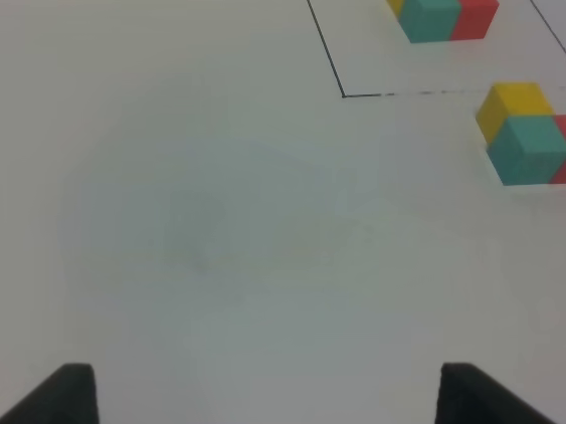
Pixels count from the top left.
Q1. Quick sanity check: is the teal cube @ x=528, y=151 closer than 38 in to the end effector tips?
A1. yes

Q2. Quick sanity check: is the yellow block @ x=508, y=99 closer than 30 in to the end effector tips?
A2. yes

